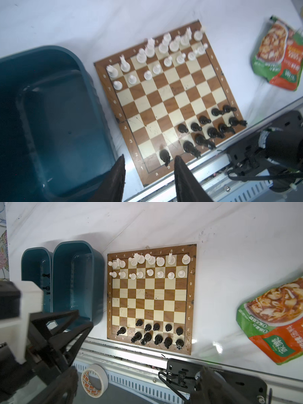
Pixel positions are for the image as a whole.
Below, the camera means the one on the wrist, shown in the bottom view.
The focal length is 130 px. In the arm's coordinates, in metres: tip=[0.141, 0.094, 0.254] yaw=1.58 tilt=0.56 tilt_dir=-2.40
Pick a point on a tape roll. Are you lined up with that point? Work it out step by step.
Tape roll: at (95, 379)
Where the gripper would land: (173, 318)
Error right in the image ~ -0.261 m
Error up in the image ~ -0.222 m
Image right, in the arm's axes = (cos(yaw), sin(yaw)) = (cos(1.58), sin(1.58)) = (-0.009, 1.000)
Image up, in the arm's axes = (-sin(yaw), cos(yaw)) = (-1.000, -0.009)
Move = error right * image right + error up * image up = -0.261 * (-0.009, 1.000) + (-0.222) * (-1.000, -0.009) = (0.224, -0.259) m
New position = tip + move = (0.141, 0.094) + (0.224, -0.259) = (0.365, -0.165) m
Distance to move = sqrt(0.224**2 + (-0.259)**2) = 0.342 m
Lined up (within 0.02 m)? 0.342 >= 0.02, so no
